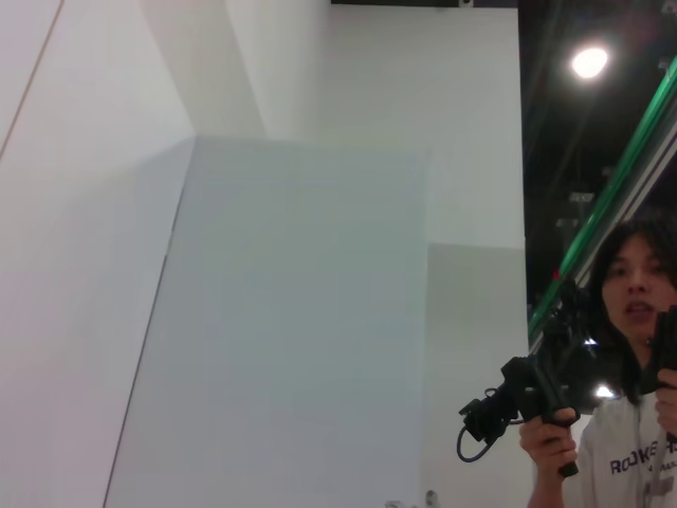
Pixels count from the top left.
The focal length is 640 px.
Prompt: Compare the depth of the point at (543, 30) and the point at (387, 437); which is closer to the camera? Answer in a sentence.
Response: The nearer one is the point at (387, 437).

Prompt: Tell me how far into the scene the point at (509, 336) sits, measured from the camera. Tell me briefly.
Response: 204.9 centimetres.

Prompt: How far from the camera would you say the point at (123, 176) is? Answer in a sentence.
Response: It's roughly 80.5 centimetres from the lens.

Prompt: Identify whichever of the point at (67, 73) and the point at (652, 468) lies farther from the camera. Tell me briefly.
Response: the point at (652, 468)

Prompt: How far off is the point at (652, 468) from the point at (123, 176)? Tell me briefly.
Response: Around 91.6 centimetres.

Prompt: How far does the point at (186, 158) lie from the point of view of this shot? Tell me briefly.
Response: Around 101.2 centimetres.

